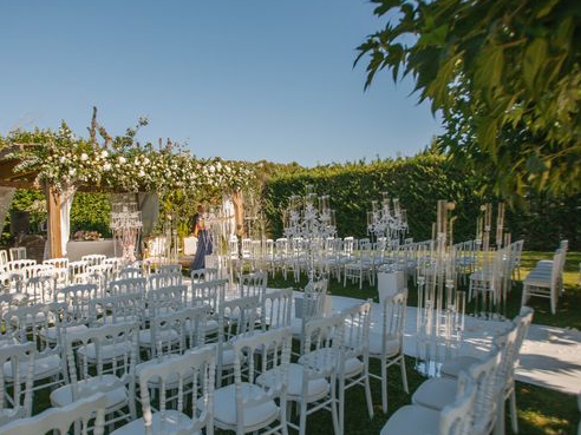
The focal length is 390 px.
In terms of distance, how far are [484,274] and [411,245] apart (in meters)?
2.38

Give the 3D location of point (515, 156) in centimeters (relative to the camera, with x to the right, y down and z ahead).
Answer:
(180, -49, 329)

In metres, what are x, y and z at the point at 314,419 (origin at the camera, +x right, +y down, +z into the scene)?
(0.20, 1.72, 3.28)

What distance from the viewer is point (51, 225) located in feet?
28.3

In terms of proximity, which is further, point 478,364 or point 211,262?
point 211,262

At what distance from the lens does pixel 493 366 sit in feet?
6.25

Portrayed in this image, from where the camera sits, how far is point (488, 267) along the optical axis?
20.7 feet

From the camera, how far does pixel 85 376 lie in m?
2.81

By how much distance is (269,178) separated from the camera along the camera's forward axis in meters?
18.7

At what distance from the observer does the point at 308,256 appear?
8.51 meters

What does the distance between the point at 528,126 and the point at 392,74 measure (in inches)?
91.8

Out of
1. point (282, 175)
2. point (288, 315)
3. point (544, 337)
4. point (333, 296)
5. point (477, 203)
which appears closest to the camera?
point (288, 315)

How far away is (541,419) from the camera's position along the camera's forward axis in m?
3.25

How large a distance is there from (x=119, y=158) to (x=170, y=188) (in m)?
1.62

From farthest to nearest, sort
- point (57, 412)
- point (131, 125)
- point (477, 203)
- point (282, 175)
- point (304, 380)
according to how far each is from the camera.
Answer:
point (282, 175) → point (477, 203) → point (131, 125) → point (304, 380) → point (57, 412)

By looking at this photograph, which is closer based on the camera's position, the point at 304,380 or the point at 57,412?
the point at 57,412

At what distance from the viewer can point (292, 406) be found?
11.4 feet

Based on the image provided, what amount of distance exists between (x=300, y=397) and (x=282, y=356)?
1.43ft

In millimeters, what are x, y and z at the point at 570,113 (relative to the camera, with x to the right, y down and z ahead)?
(1552, -573, 2305)

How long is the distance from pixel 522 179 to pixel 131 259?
8.80 metres

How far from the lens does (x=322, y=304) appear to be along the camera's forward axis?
4.43m

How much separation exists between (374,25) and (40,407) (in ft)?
13.1

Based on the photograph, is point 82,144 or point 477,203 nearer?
point 82,144
